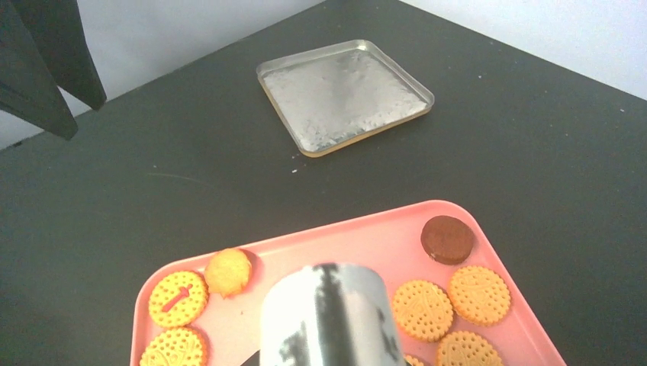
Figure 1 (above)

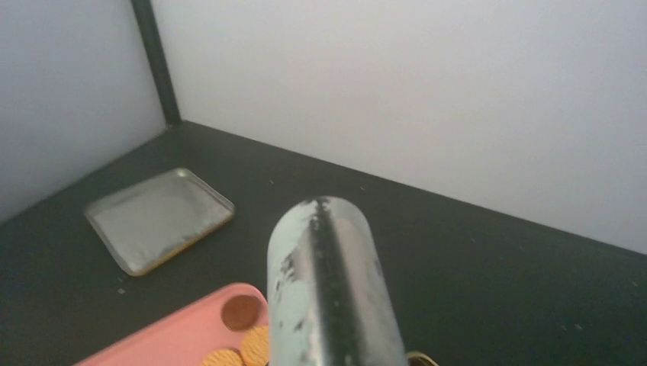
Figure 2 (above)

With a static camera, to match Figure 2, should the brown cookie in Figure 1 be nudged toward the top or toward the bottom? toward the bottom
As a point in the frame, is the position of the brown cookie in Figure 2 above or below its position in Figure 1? below
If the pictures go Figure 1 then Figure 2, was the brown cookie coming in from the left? no
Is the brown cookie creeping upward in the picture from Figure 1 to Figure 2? no
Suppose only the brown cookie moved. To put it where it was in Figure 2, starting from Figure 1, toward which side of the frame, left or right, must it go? left
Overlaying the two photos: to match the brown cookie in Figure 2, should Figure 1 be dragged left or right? left
